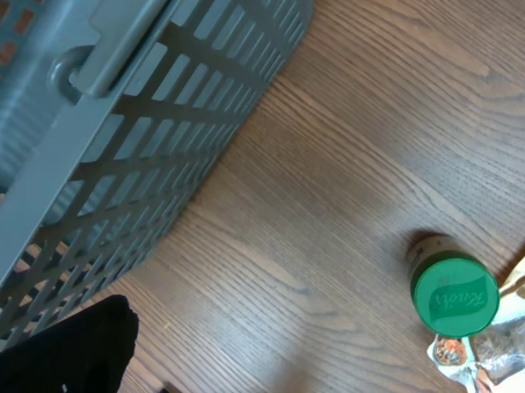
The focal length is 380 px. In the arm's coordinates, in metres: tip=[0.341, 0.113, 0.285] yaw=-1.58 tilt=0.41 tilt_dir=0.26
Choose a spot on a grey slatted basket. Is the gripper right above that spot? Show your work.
Grey slatted basket: at (87, 143)
Spot straight below the gripper: (351, 200)
Error right in the image ≈ -0.092 m
Error up in the image ≈ 0.046 m
Image right, in the arm's axes = (cos(yaw), sin(yaw)) = (cos(-1.58), sin(-1.58)) = (-0.009, -1.000)
Image up, in the arm's axes = (-sin(yaw), cos(yaw)) = (1.000, -0.009)
Move = error right × image right + error up × image up = -0.092 × (-0.009, -1.000) + 0.046 × (1.000, -0.009) = (0.047, 0.092) m
New position = tip + move = (0.341, 0.113) + (0.047, 0.092) = (0.388, 0.205) m
Length of the move = √(0.047² + 0.092²) = 0.103 m
Lined up (within 0.02 m)? 0.103 ≥ 0.02, so no
